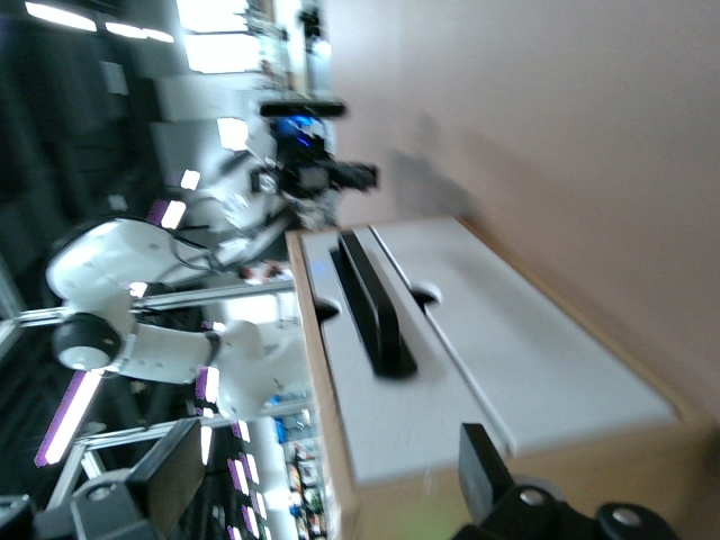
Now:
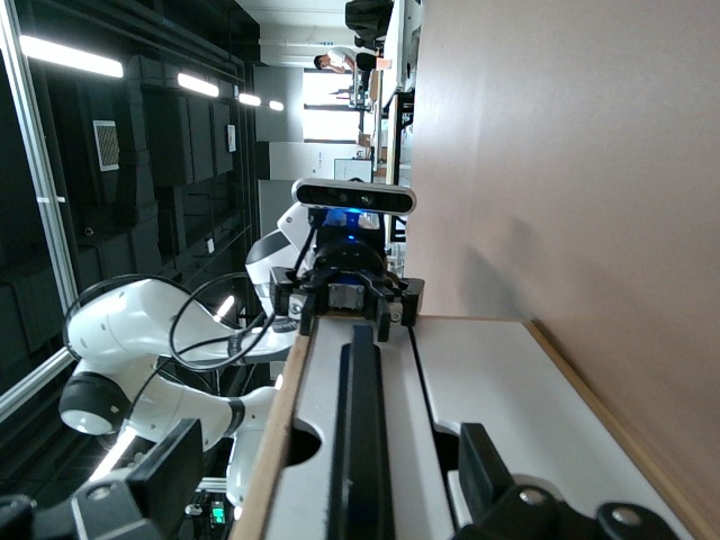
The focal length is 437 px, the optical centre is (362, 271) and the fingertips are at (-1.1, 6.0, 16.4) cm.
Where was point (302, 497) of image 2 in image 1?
[342, 345]
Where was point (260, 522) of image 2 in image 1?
[323, 357]
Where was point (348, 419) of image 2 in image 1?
[360, 280]
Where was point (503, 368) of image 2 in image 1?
[445, 247]
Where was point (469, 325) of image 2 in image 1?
[413, 223]
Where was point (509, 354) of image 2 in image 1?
[447, 238]
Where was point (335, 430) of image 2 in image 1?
[346, 298]
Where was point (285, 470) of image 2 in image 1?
[323, 330]
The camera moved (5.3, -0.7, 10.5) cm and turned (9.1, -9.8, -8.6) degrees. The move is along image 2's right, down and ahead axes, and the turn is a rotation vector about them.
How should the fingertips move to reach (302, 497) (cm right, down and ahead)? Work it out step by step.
In image 1: (342, 345)
Lens distortion: small
With the camera's turn undone = (342, 345) rotated by (-9.1, 9.8, 8.6) degrees = (401, 421)
Parallax in x = 401 - 302 = 99 px
Pixels from centre = 401 - 362 = 39 px
Depth = (focal length * move right - pixels from centre * move ahead) / parallax = (437 * 5.3 - 39 * 10.5) / 99 = (2316.1 - 409.5) / 99 = 1906.6 / 99 = 19.3 cm
Right of the camera = (x - centre x) * depth / focal length = (302 - 362) * 19.3 / 437 = -2.6 cm
Down from the camera = (y - centre y) * depth / focal length = (497 - 271) * 19.3 / 437 = 10.0 cm
From the fingertips = (right, down, depth) - fingertips = (-2.6, 10.0, 19.3) - (-1.1, 6.0, 16.4) = (-1.5, 4.0, 2.9) cm
Would closing now pinch that exact spot? no
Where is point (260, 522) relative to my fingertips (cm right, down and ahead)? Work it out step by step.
In image 1: (323, 357)
Lens distortion: small
With the camera's turn undone = (323, 357) rotated by (-9.1, 9.8, 8.6) degrees = (379, 430)
Parallax in x = 379 - 260 = 119 px
Pixels from centre = 379 - 362 = 17 px
Depth = (focal length * move right - pixels from centre * move ahead) / parallax = (437 * 5.3 - 17 * 10.5) / 119 = (2316.1 - 178.5) / 119 = 2137.6 / 119 = 18.0 cm
Right of the camera ≈ -4.3 cm
Down from the camera ≈ 10.5 cm
From the fingertips = (right, down, depth) - fingertips = (-4.3, 10.5, 18.0) - (-1.1, 6.0, 16.4) = (-3.2, 4.5, 1.6) cm
Would closing now pinch that exact spot? no
